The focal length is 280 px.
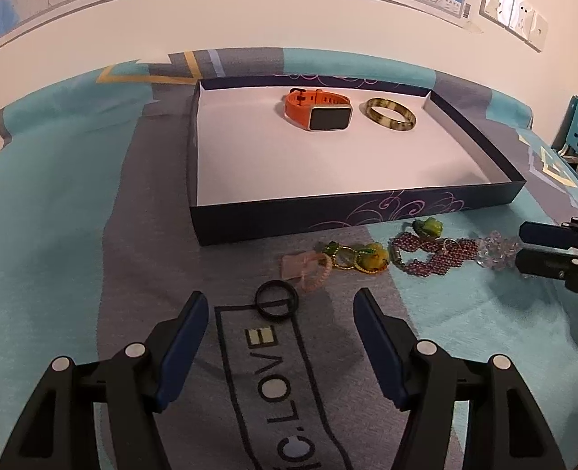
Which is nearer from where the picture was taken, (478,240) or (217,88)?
(478,240)

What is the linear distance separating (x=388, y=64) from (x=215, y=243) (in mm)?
362

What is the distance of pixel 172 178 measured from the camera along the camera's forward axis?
18.6cm

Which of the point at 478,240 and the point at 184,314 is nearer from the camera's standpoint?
the point at 184,314

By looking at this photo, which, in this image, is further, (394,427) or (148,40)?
(148,40)

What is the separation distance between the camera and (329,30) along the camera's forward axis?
293 millimetres

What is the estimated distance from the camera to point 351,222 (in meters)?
0.171

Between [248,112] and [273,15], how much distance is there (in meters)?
0.155

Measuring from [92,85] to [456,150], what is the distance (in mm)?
448

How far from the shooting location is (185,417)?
97 mm

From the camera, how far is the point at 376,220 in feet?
0.582

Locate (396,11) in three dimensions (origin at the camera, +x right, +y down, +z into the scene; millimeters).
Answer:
(158, -315, 275)

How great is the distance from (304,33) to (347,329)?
347 millimetres

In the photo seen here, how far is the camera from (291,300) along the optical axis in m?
0.142

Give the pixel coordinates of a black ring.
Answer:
[277,300]

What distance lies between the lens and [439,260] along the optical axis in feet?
0.545

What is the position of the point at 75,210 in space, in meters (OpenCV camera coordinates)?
(-0.156, -0.017, 0.158)

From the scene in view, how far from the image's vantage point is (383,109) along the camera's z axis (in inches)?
11.61
